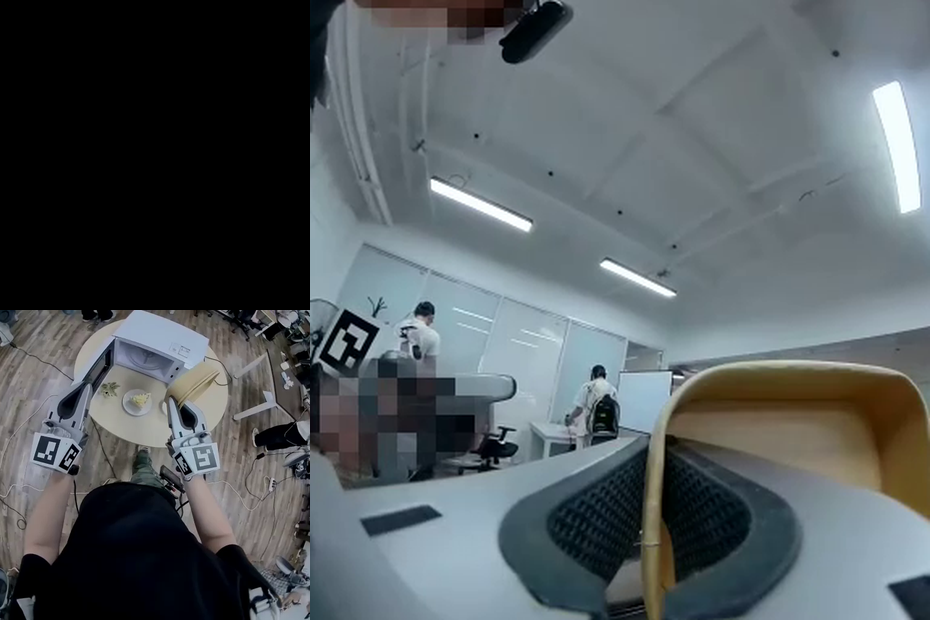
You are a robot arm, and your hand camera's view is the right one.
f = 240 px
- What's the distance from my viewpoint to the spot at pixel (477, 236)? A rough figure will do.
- 3.6 m
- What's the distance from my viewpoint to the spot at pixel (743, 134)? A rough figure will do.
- 2.0 m
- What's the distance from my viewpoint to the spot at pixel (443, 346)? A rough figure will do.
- 3.1 m
